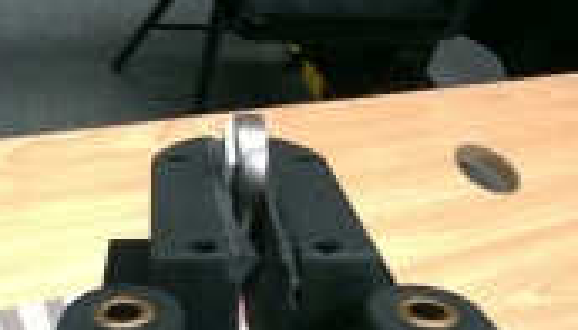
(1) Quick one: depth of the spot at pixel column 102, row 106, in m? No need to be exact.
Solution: 1.50 metres
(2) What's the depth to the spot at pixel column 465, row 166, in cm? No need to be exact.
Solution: 54 centimetres
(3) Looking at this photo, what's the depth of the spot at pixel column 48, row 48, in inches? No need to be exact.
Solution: 62 inches
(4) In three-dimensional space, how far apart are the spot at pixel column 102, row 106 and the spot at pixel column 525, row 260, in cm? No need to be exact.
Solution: 117 centimetres
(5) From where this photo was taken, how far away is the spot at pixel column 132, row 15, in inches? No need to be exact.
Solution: 70 inches
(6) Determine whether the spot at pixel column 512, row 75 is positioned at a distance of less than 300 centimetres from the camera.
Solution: yes
